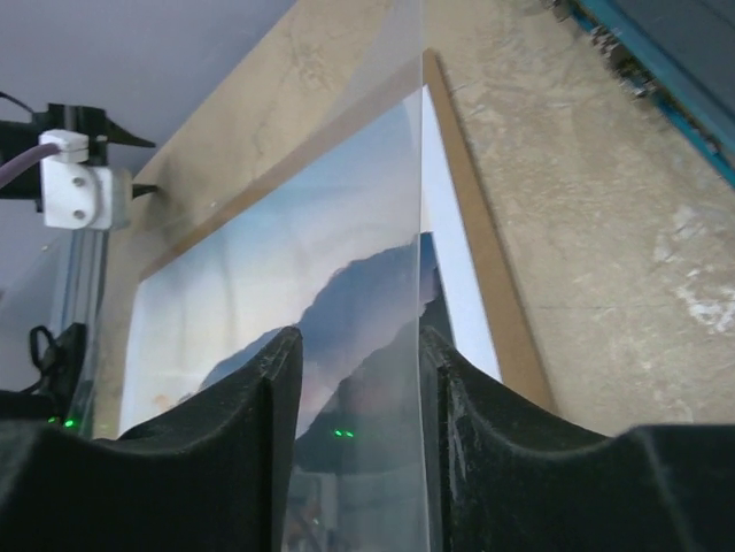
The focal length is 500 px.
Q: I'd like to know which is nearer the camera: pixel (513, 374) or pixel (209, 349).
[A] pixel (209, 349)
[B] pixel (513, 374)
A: B
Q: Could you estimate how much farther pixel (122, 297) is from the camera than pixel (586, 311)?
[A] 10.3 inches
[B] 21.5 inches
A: A
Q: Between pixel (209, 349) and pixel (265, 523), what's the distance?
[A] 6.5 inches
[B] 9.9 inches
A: B
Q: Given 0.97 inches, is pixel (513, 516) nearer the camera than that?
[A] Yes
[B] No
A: B
